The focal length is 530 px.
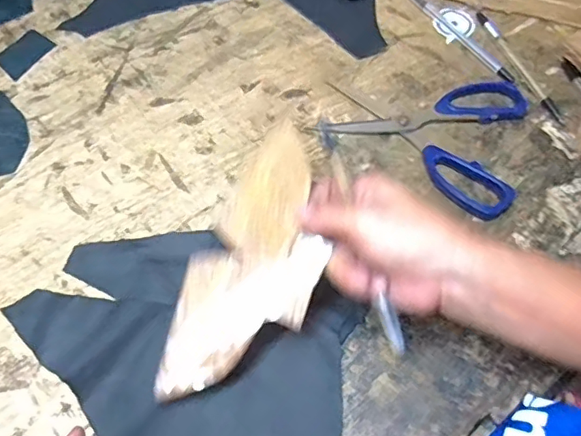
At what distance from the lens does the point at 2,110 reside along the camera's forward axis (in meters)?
0.464

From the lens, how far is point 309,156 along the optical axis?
34.8 cm

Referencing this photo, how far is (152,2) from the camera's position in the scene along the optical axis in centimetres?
53.8

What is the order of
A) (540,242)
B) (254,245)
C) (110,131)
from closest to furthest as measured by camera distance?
(254,245) < (540,242) < (110,131)

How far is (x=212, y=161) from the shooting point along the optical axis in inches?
17.40

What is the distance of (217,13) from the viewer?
1.718 ft

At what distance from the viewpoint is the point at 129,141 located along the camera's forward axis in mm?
452

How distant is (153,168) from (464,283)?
0.267 metres

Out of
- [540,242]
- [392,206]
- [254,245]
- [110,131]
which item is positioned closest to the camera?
[392,206]

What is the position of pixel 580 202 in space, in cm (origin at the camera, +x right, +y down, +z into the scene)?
(23.5, -1.2, 42.9)

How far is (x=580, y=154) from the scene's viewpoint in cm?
44.7

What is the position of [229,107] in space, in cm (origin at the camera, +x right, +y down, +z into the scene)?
(-5.4, -9.8, 47.0)

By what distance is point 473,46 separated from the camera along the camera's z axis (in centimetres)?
50.1

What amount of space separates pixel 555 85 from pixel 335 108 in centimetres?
20.4

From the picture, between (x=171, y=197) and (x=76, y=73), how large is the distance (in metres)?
0.165

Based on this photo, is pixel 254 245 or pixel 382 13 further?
pixel 382 13

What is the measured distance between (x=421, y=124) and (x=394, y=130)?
0.025 meters

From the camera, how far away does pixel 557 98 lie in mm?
477

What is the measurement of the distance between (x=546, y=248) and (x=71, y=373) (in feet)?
1.169

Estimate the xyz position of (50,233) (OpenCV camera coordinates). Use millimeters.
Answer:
(-185, 12, 410)

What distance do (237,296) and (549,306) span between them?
0.183 m

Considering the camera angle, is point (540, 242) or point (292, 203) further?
point (540, 242)
